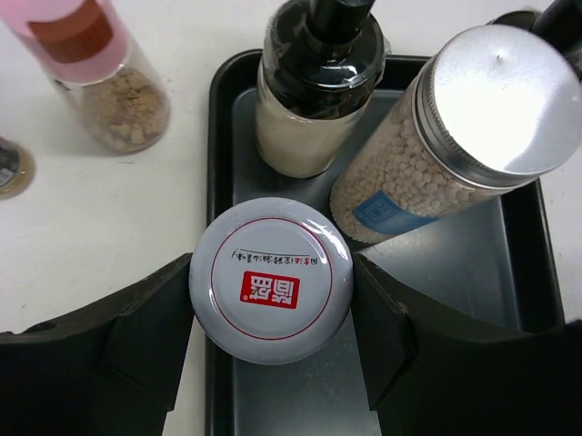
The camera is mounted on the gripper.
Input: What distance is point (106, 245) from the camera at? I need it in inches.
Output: Roughly 9.5 inches.
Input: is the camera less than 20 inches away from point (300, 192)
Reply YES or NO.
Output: YES.
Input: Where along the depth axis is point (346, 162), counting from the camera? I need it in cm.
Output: Roughly 27.0 centimeters.
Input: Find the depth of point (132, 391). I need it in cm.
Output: Roughly 8.8 centimeters.
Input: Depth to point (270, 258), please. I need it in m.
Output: Roughly 0.131 meters.
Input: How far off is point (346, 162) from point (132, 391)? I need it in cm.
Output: Roughly 22.0 centimeters.
